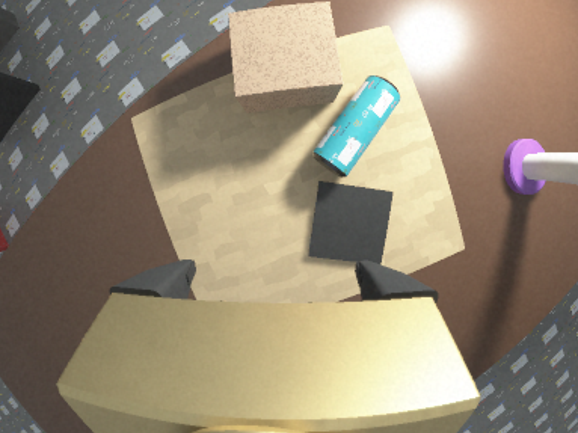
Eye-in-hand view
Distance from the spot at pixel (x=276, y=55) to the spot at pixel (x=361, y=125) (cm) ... 12.9
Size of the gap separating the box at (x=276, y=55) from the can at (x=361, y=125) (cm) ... 1.6
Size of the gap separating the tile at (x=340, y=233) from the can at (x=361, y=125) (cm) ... 1.1
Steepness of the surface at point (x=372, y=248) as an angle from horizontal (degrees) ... 0
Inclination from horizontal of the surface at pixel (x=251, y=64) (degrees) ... 0
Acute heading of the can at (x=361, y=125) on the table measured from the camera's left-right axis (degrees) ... 55
